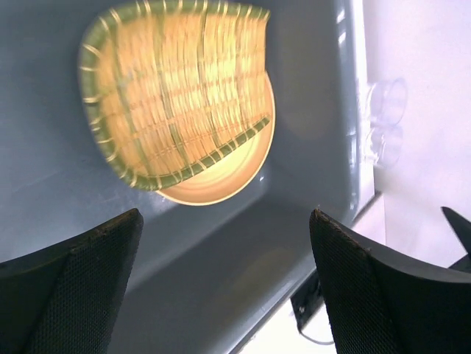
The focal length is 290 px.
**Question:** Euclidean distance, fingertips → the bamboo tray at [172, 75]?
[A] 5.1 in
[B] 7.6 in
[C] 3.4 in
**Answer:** B

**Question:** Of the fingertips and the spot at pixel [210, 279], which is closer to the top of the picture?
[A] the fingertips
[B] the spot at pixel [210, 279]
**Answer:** A

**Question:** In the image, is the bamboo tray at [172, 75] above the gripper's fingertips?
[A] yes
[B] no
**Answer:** A

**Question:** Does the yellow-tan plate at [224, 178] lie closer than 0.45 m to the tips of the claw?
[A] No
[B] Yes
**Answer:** B

